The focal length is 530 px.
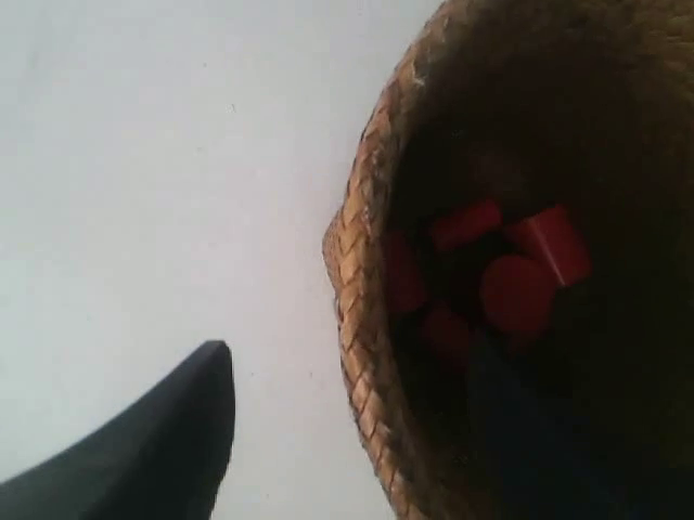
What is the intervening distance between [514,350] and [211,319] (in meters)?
0.21

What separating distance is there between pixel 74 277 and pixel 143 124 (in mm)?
114

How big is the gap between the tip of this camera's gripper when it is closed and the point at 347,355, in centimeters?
3.2

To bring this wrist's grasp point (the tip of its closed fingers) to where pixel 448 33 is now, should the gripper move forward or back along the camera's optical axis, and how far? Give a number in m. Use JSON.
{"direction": "forward", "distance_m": 0.046}

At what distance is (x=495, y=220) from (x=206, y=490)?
1.068 ft

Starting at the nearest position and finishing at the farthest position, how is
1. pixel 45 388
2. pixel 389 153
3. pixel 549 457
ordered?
pixel 549 457 < pixel 389 153 < pixel 45 388

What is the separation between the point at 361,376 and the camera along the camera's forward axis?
0.15 metres

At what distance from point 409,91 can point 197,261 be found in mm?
247

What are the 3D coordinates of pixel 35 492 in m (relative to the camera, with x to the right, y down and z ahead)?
(-0.037, 0.031, 0.064)

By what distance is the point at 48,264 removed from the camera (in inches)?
13.74

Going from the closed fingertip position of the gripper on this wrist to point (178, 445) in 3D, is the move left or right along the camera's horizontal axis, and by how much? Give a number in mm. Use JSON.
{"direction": "left", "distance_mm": 28}

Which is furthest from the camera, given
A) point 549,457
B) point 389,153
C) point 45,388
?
point 45,388

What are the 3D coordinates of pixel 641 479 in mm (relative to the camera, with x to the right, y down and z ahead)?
(37, 30, 67)

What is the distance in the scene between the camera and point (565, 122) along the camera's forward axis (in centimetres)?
34.8

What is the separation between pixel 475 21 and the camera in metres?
0.18

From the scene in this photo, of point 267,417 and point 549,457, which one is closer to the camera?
point 549,457

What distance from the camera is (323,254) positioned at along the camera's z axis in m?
0.37

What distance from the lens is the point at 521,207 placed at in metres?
0.41

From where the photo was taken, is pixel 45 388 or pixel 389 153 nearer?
pixel 389 153

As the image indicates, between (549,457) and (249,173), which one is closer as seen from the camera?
(549,457)

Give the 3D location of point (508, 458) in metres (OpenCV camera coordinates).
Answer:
(0.029, 0.040, 0.096)

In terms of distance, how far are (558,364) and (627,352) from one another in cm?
4.8

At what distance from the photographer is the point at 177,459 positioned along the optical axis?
8.5cm

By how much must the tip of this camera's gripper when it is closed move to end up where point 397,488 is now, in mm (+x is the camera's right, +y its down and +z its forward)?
(13, 39, 31)

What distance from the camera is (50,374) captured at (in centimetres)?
34.0

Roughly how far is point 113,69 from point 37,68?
0.05 metres

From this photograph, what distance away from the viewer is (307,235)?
386 mm
